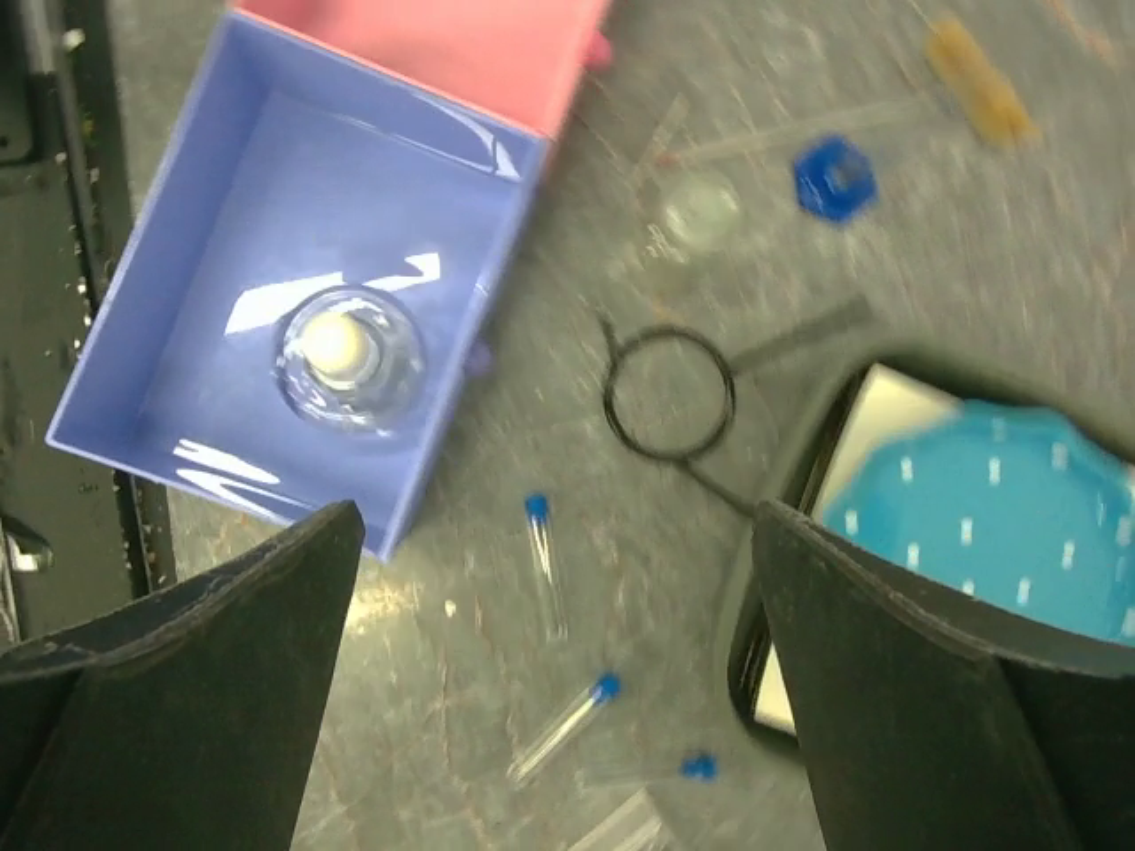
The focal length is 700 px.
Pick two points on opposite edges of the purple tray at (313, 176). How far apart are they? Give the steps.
Actual size ≈ 16.8 cm
Edge pixels: (137, 226), (464, 361)
Apparent size = √((464 - 137)² + (361 - 226)²) = 354 px
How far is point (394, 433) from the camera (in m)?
0.403
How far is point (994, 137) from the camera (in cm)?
45.1
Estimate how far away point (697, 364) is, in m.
0.428
